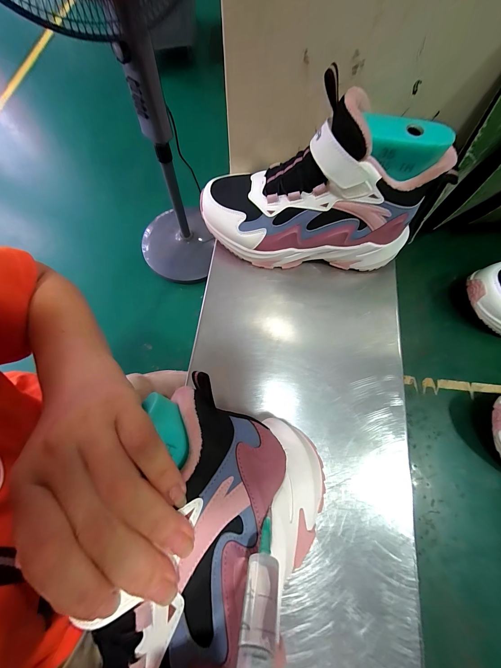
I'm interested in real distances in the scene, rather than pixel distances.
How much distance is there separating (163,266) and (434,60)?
1.30 metres

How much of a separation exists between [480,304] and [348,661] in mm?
373

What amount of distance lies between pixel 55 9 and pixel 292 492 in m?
0.78

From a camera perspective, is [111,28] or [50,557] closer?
[50,557]

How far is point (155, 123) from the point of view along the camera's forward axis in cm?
70.9

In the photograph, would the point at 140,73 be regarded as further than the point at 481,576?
Yes

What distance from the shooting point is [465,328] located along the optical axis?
340 millimetres

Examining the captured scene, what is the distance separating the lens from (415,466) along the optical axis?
0.28 m

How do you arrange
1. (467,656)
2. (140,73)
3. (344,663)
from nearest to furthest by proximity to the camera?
(344,663) < (467,656) < (140,73)

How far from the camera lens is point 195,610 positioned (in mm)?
138

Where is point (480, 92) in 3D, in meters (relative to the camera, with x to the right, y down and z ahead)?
(0.195, -0.204, 0.216)

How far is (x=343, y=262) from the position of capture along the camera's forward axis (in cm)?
31.4

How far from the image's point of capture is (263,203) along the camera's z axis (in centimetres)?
27.7

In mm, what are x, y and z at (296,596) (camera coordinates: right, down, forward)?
(39, 224, 218)

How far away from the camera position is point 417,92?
22.1cm

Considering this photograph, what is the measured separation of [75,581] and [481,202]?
483mm

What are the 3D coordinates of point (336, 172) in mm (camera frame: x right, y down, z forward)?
(76, -142, 226)

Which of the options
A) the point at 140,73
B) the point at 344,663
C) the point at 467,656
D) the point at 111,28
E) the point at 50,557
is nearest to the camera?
the point at 50,557

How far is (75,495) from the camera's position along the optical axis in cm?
12.0

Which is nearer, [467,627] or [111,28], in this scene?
[467,627]

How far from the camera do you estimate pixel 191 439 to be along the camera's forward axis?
158 mm

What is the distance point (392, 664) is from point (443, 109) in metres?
0.47

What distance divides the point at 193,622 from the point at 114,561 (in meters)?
0.07
